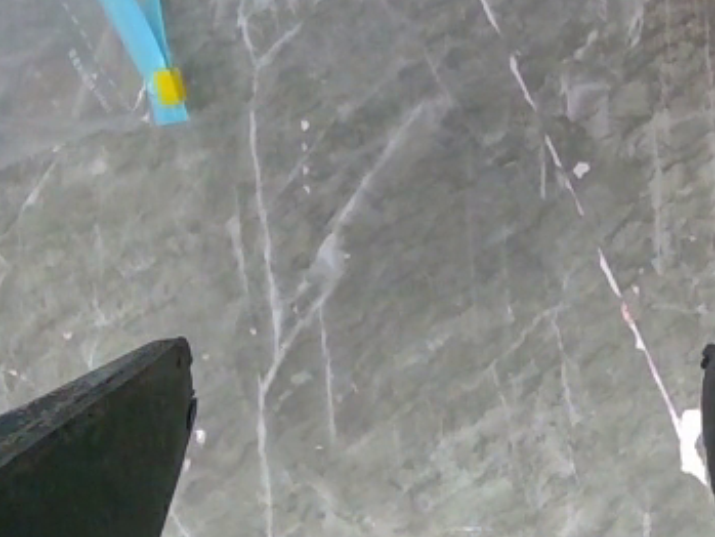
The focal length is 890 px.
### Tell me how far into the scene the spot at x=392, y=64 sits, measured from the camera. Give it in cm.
41.3 cm

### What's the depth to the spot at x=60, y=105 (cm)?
41.7 cm

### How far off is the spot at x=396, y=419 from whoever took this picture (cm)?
38.7 cm

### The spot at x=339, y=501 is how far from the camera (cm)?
38.3 cm

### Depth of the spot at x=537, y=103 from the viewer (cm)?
40.6 cm

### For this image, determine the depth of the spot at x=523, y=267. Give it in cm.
39.5 cm

